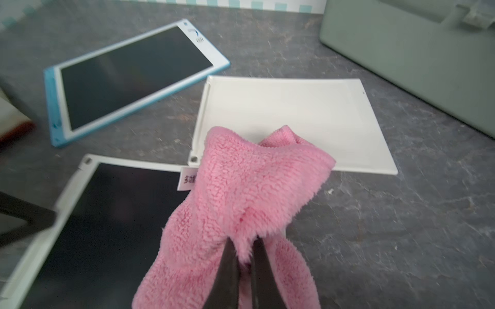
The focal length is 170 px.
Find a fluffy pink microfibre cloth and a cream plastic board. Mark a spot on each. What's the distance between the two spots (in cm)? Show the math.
Fluffy pink microfibre cloth: pixel (256, 182), depth ~ 9.3 cm
Cream plastic board: pixel (325, 110), depth ~ 26.8 cm
Difference in the image plane ~ 14.1 cm
Depth difference = 26.8 - 9.3 = 17.5 cm
Total distance = sqrt(difference in the image plane**2 + depth difference**2) = sqrt(14.1**2 + 17.5**2) = 22.5 cm
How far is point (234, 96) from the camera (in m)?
0.289
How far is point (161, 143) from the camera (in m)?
0.249
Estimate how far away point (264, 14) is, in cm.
43.9
